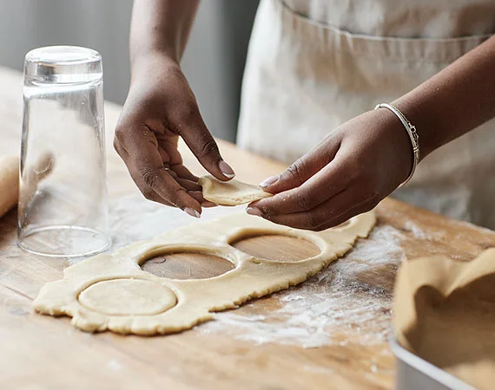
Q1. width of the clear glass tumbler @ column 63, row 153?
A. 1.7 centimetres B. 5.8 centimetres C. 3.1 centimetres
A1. B

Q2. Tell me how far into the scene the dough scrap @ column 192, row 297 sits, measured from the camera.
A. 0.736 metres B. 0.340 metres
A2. A

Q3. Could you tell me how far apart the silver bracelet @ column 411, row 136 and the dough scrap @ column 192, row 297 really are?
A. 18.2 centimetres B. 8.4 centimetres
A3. A

